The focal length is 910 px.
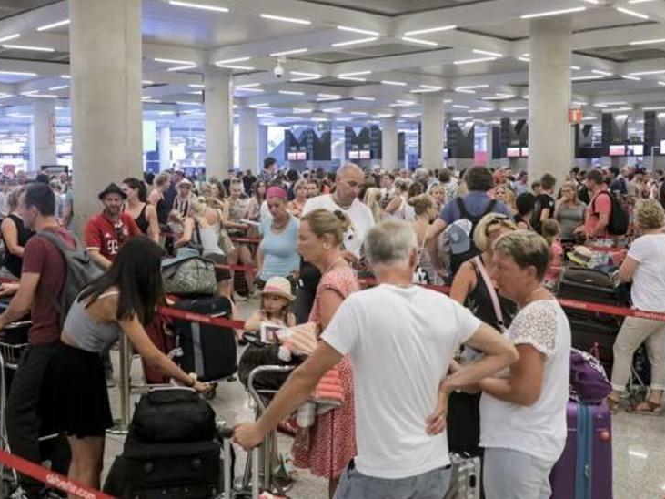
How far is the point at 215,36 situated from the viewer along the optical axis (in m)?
20.9

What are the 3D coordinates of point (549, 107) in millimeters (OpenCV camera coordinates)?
(4397, -2873, 18871)

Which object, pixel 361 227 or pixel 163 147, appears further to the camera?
pixel 163 147

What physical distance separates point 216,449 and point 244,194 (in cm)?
1232

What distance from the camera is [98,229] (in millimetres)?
7387

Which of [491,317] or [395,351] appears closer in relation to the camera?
[395,351]

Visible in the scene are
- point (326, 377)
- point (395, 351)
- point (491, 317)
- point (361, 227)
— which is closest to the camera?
point (395, 351)

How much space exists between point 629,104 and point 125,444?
140 feet

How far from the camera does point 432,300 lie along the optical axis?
9.21 ft

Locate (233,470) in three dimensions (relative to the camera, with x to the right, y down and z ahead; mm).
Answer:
(-469, 1043, 4278)

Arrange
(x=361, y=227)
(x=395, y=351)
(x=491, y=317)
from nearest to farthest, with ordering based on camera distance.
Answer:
1. (x=395, y=351)
2. (x=491, y=317)
3. (x=361, y=227)

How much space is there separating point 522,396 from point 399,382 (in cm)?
49

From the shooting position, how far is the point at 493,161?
143 ft

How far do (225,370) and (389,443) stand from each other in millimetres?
3657

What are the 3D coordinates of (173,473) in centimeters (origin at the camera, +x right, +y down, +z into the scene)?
(-68, 95, 383)

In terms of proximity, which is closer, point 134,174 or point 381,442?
point 381,442

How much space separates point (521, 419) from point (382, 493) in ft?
1.86

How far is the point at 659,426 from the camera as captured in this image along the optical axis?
658 cm

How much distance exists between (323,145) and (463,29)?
23.6 metres

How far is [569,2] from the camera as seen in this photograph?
15.1 m

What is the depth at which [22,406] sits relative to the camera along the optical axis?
429 centimetres

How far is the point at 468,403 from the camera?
11.9 ft

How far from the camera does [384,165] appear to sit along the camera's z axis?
46.5m
